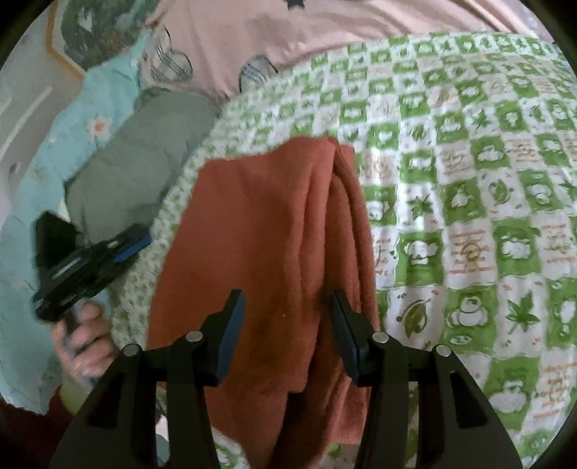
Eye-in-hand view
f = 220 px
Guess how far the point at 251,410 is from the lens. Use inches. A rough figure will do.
Its depth is about 4 inches.
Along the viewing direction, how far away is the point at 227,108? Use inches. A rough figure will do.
Around 20 inches.
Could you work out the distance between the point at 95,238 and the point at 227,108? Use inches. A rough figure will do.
Straight line: 19 inches.
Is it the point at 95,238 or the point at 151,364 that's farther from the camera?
Looks like the point at 95,238.
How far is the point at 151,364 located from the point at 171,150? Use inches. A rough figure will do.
roughly 22 inches
